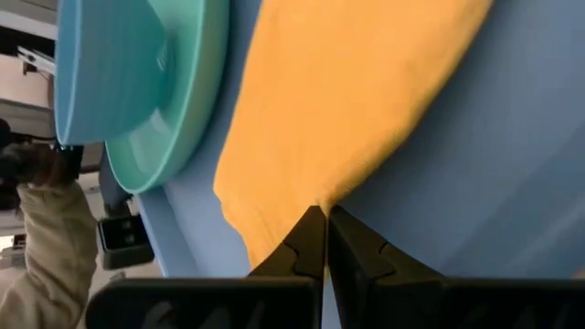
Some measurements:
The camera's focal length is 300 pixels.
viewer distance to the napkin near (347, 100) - 13 cm.
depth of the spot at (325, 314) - 14 cm.
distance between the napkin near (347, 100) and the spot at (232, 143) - 9 cm.
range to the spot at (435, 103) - 11 cm.
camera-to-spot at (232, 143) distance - 19 cm.
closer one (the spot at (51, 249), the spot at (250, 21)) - The spot at (250, 21).
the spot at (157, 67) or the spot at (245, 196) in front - The spot at (245, 196).
